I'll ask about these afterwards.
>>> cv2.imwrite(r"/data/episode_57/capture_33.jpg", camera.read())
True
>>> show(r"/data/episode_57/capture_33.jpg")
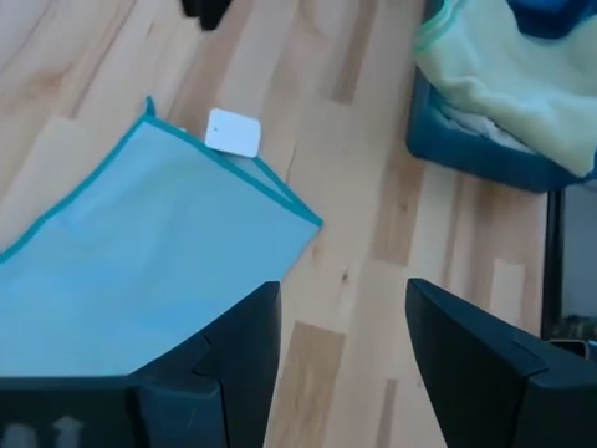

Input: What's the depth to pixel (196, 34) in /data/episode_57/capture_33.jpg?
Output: Roughly 0.417 meters
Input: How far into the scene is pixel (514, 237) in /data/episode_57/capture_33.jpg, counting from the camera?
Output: Roughly 0.405 meters
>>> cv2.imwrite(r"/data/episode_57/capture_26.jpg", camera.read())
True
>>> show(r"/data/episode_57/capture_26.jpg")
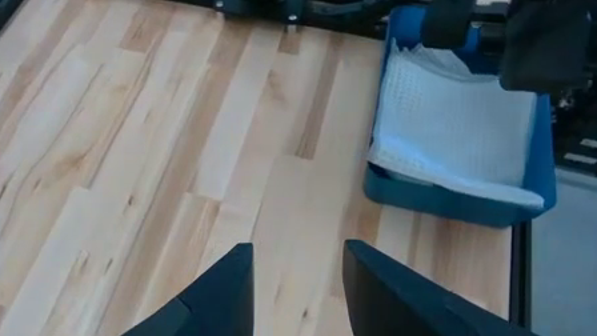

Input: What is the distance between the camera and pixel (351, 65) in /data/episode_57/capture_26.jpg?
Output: Roughly 0.603 meters
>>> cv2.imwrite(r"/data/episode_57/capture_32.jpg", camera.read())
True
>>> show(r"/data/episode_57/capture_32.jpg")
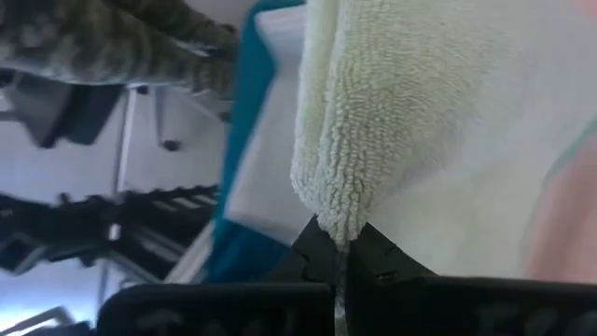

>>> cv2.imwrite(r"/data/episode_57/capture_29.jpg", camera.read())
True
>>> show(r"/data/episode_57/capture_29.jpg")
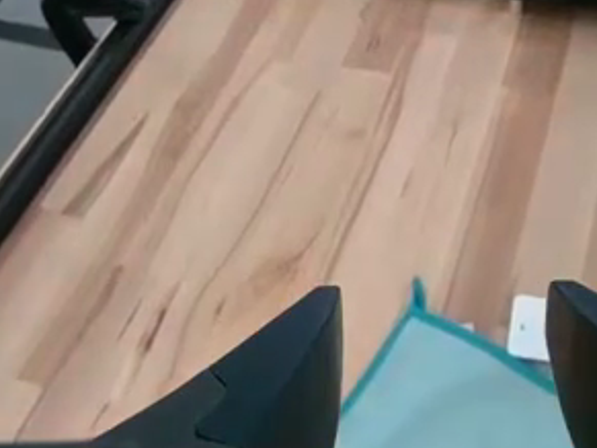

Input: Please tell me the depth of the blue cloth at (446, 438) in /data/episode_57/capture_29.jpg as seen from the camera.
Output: Roughly 0.375 meters
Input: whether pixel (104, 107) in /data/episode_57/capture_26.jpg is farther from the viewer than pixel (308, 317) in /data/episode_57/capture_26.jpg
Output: Yes
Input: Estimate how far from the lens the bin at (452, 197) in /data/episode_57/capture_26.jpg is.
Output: Roughly 0.455 meters
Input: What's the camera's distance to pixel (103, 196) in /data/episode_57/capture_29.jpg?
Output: Roughly 0.522 meters
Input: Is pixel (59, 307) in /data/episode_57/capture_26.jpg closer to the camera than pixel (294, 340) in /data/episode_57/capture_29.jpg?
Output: No
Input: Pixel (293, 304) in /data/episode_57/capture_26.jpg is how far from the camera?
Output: Roughly 0.439 meters
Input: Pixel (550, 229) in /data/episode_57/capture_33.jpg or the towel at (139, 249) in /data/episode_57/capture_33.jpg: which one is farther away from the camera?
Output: Pixel (550, 229) in /data/episode_57/capture_33.jpg
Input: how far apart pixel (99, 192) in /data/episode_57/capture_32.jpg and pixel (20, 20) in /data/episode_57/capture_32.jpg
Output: Roughly 1.679 meters
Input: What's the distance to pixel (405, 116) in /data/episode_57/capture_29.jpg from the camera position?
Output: Roughly 0.504 meters
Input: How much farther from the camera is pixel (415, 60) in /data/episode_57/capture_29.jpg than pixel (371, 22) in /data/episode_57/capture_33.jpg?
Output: 0.069 meters
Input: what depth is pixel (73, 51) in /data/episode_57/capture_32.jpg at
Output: Roughly 0.511 meters
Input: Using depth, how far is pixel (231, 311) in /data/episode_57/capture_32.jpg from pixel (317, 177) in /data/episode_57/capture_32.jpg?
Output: Roughly 0.073 meters
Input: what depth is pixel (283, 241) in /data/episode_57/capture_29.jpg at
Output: Roughly 0.467 meters
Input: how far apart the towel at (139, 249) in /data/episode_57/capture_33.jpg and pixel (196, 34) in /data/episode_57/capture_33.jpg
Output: Roughly 0.231 meters
